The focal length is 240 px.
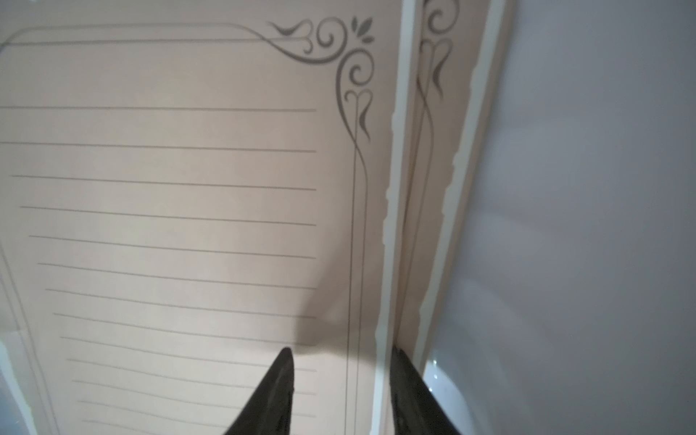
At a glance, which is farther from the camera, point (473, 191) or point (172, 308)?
point (172, 308)

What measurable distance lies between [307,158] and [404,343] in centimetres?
7.1

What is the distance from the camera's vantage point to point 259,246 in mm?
87

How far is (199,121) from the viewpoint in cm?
7.9

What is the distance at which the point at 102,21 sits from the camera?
0.251 ft

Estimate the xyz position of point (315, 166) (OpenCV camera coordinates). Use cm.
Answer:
(-0.8, -1.5, 7.8)

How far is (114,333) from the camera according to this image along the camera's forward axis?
0.351ft

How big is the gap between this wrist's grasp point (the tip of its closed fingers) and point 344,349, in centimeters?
0.4

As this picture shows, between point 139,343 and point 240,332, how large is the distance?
0.161 ft

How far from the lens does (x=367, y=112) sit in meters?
0.072

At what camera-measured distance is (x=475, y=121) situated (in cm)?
7.0

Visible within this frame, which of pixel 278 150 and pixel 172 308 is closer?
pixel 278 150

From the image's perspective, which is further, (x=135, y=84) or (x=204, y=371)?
(x=204, y=371)

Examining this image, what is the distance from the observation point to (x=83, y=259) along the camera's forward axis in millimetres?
99

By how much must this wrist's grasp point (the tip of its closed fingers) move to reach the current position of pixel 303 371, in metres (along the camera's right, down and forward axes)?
(-0.016, 0.007, 0.004)

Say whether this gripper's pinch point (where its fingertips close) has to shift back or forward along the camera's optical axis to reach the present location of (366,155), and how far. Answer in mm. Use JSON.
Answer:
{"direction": "back", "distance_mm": 20}

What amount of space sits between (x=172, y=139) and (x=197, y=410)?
0.113 meters

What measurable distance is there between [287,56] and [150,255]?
84 millimetres

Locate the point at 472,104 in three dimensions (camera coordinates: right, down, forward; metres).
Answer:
(0.037, -0.030, 0.069)

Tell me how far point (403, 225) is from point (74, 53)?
0.393 feet

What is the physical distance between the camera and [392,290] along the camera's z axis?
0.282ft

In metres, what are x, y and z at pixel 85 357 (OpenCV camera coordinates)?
(-0.118, 0.060, 0.113)

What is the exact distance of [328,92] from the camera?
72 millimetres

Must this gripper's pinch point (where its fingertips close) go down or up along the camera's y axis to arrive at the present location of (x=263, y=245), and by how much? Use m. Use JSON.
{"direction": "up", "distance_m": 0.042}
